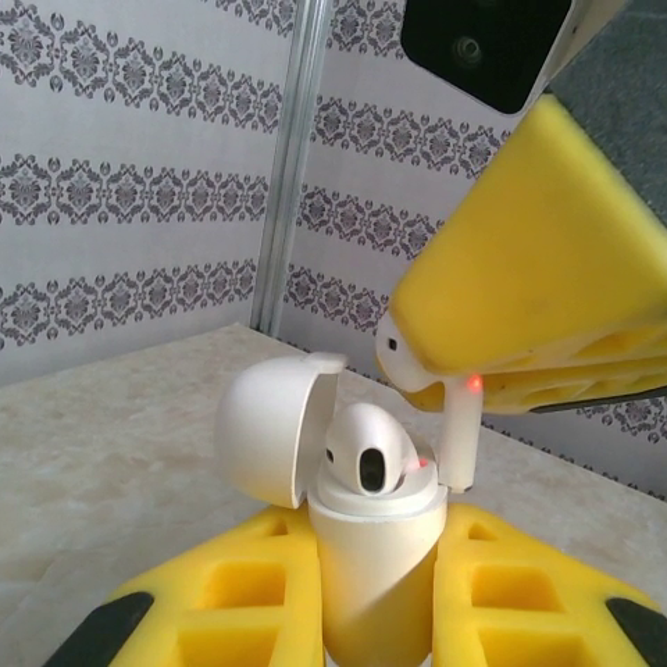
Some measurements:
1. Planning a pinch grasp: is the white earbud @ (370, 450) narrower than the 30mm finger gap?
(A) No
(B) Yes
B
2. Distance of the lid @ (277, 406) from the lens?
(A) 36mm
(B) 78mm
B
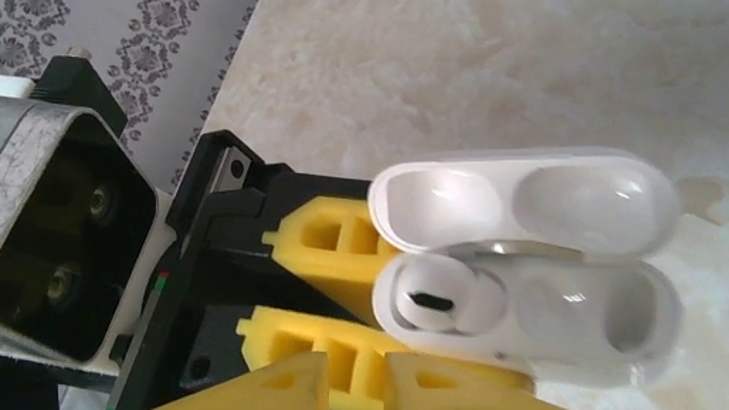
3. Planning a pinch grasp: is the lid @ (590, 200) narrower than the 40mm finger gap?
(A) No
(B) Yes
B
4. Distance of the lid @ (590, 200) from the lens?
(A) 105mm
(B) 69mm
A
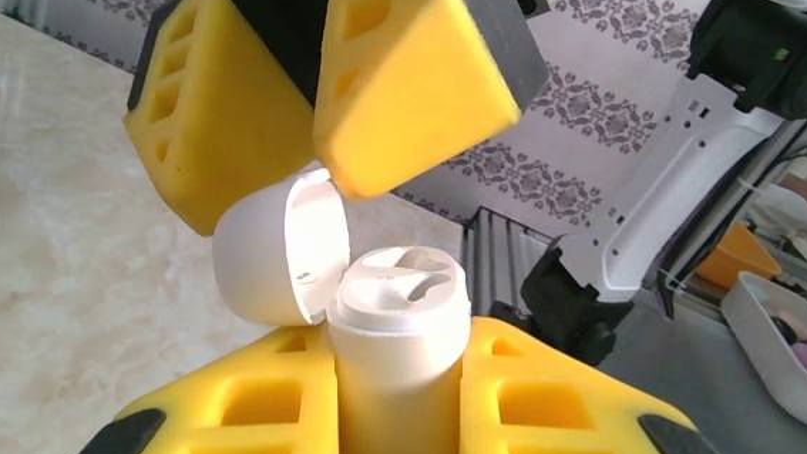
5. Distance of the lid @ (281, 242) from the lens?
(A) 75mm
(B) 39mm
A
